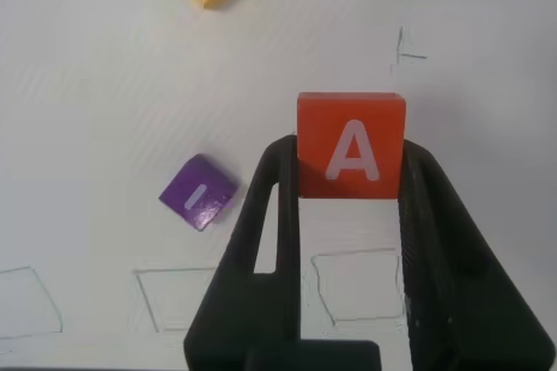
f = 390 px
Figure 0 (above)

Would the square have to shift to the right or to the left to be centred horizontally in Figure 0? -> right
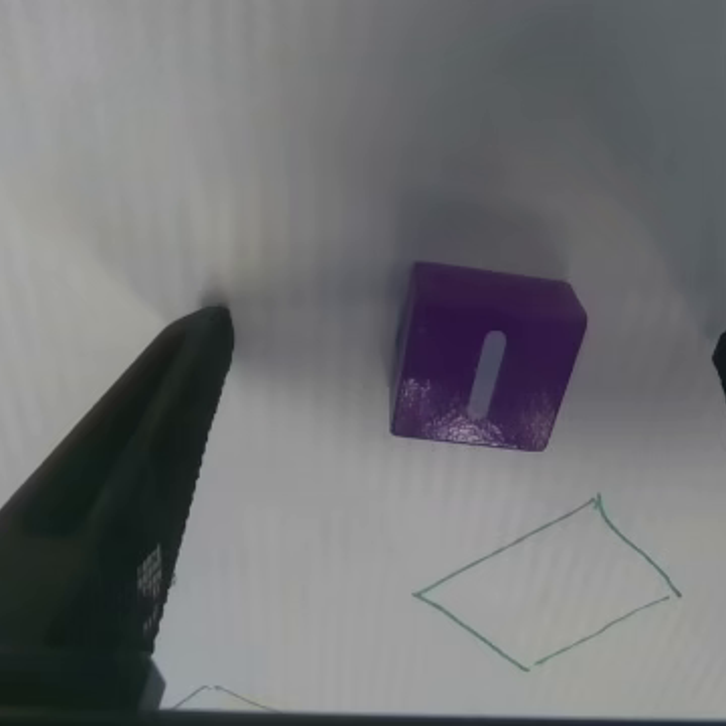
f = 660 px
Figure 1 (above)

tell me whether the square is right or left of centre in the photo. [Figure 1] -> right
